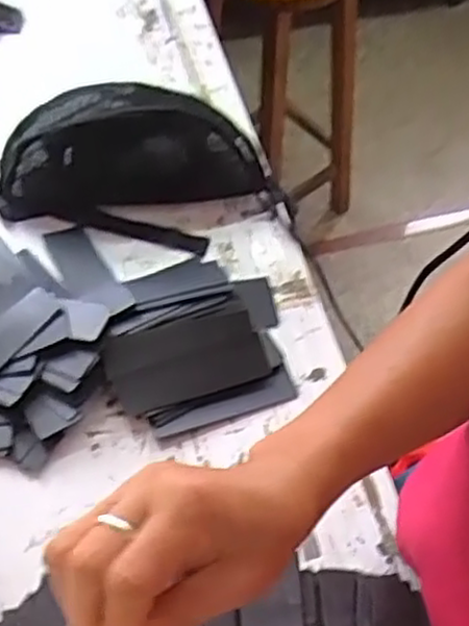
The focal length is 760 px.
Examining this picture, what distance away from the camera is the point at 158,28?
107.5 cm

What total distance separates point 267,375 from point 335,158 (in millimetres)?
1203

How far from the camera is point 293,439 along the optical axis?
386mm

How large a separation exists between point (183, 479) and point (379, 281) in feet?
5.216

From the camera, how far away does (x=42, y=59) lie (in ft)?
3.650

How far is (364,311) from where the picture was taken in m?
1.797

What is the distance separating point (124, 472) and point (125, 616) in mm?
442

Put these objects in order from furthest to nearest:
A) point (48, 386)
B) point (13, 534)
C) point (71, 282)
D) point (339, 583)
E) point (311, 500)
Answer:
point (71, 282) → point (48, 386) → point (13, 534) → point (339, 583) → point (311, 500)

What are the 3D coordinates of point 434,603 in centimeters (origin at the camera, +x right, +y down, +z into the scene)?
(13.9, 20.2, 49.7)

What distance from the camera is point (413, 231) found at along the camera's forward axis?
195.5 centimetres

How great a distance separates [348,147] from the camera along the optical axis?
1.956m

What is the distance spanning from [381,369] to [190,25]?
2.610 ft

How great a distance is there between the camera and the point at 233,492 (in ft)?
1.044

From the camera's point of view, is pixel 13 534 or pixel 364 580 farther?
pixel 13 534

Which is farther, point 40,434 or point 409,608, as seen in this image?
point 40,434

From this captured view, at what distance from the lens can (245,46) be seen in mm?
2231

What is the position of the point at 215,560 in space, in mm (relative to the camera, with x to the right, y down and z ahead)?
(-9, 106, 311)

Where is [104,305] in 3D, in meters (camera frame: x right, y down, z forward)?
(-0.129, -0.004, 0.774)

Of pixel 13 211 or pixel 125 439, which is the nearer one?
pixel 125 439

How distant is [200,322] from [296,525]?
0.451 meters

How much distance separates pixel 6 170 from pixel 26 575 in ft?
1.485

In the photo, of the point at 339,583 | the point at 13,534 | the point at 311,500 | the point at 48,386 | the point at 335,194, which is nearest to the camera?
the point at 311,500

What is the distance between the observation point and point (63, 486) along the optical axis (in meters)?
0.695
